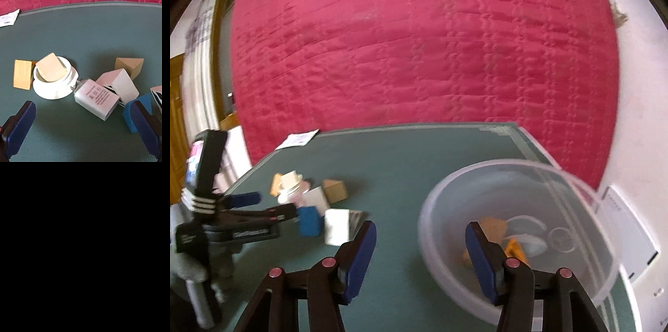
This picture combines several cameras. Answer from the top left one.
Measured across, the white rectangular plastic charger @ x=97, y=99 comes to 3cm.
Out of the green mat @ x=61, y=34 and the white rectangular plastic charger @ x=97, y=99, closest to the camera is the white rectangular plastic charger.
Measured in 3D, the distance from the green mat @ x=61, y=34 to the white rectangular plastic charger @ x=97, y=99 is 19cm.
